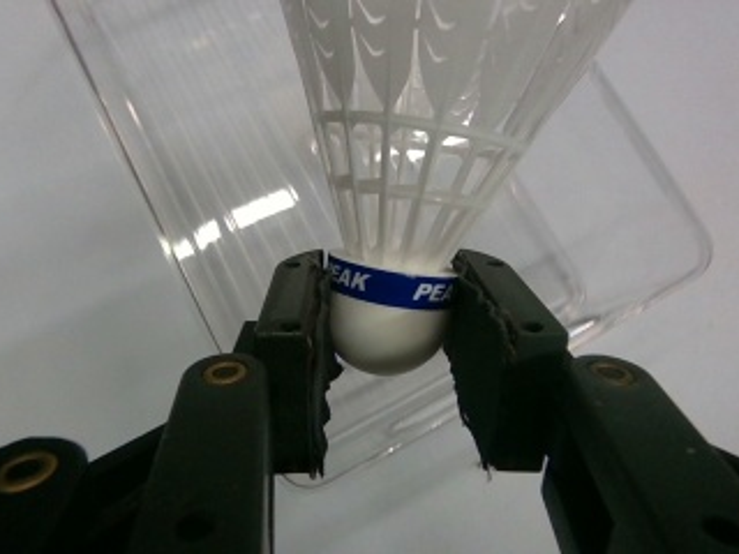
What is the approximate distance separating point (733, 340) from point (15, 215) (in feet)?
1.12

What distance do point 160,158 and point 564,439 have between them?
0.22 meters

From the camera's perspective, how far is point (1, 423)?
202 mm

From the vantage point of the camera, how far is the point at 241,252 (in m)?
0.23

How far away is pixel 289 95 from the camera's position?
0.24 metres

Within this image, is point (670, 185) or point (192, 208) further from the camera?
point (670, 185)

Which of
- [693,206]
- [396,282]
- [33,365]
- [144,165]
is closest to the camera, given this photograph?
[396,282]

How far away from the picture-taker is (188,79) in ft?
0.79

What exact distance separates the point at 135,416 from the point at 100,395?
1.8 centimetres

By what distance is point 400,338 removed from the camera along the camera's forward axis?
93 millimetres

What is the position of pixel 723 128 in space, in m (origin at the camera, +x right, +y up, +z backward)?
(0.185, 0.078, -0.272)

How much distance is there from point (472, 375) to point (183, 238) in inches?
6.85

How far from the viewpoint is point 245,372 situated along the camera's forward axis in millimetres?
72

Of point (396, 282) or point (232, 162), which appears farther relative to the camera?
point (232, 162)

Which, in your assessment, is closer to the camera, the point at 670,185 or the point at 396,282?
the point at 396,282

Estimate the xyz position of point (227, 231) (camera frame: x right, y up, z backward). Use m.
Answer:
(-0.066, 0.021, -0.228)

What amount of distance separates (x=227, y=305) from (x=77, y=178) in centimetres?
9.4

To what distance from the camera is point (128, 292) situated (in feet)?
0.72

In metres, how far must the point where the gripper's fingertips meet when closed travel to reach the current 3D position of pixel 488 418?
0.04

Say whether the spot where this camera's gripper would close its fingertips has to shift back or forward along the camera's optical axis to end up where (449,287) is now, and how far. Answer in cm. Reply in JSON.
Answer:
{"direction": "back", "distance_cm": 2.0}

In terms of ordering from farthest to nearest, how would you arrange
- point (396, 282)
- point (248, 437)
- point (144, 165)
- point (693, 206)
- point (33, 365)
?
point (693, 206) → point (144, 165) → point (33, 365) → point (396, 282) → point (248, 437)

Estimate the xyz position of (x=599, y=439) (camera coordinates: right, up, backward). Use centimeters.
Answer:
(2.8, -2.0, -6.2)

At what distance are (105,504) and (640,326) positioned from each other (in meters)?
0.24

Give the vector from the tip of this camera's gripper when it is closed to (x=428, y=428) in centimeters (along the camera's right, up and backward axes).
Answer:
(2.2, -5.8, -10.6)

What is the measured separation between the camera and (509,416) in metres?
0.08

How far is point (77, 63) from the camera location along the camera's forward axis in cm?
23.6

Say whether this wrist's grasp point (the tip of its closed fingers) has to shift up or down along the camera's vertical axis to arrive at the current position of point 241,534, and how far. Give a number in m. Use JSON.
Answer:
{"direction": "down", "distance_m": 0.017}
